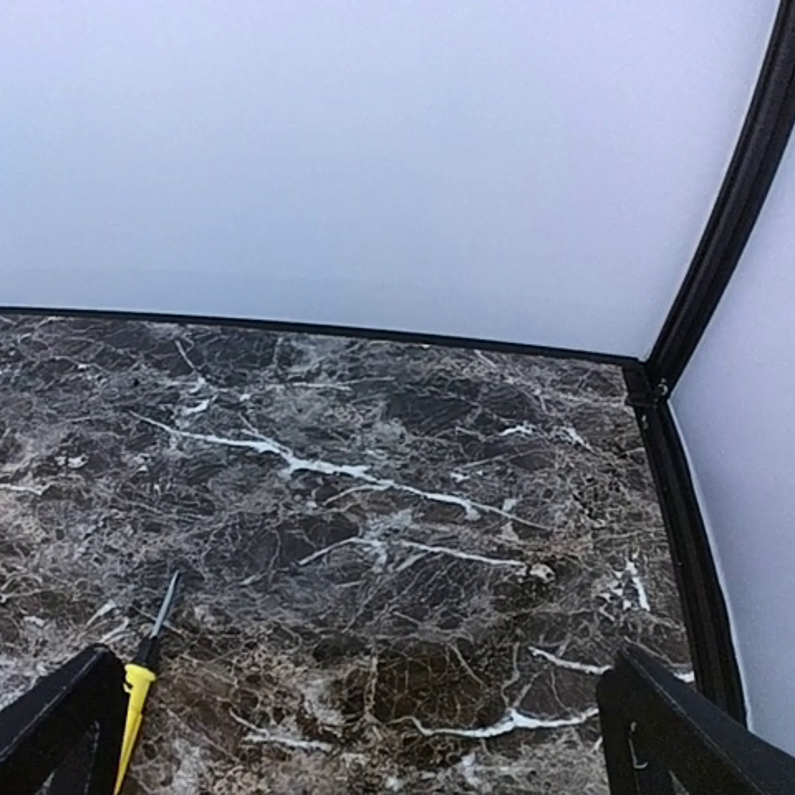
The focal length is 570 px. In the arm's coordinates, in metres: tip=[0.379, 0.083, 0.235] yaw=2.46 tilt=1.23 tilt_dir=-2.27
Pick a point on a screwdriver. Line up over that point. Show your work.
Screwdriver: pixel (141, 671)
Going straight down, the gripper lands at: (345, 793)
Error right in the picture ≈ -0.117 m
Error up in the picture ≈ 0.058 m
Picture right, in the arm's axes = (cos(yaw), sin(yaw)) = (cos(2.46), sin(2.46)) = (-0.777, 0.630)
Picture up, in the arm's axes = (-sin(yaw), cos(yaw)) = (-0.630, -0.777)
Move = error right × picture right + error up × picture up = -0.117 × (-0.777, 0.630) + 0.058 × (-0.630, -0.777) = (0.054, -0.119) m
Target = tip + move = (0.379, 0.083) + (0.054, -0.119) = (0.433, -0.036) m
Distance to move = √(0.054² + (-0.119)²) = 0.131 m
Lined up already (within 0.02 m)? 0.131 ≥ 0.02, so no
